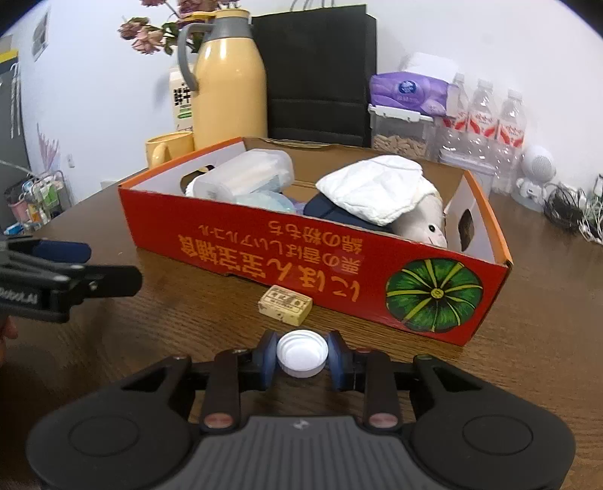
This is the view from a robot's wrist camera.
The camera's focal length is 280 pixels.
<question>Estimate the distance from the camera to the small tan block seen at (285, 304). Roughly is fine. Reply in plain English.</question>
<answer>Along the camera's viewing axis, the small tan block seen at (285, 304) is 187 mm out.</answer>
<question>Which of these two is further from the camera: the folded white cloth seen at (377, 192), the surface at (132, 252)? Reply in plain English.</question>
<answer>Of the two, the folded white cloth seen at (377, 192) and the surface at (132, 252), the farther is the surface at (132, 252).</answer>
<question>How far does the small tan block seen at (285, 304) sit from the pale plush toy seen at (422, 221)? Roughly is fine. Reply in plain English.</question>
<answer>The distance from the pale plush toy seen at (422, 221) to the small tan block seen at (285, 304) is 131 mm.</answer>
